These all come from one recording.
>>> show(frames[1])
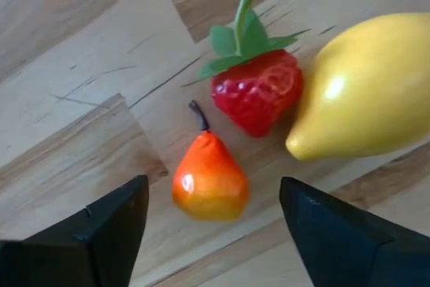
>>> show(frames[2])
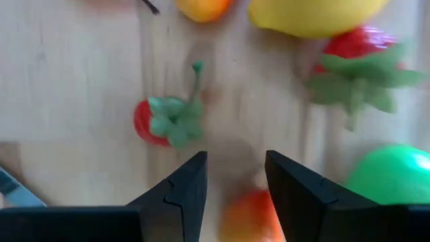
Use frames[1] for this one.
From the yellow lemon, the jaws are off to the left as seen in the photo.
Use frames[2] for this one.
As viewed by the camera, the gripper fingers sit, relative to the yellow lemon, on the left.
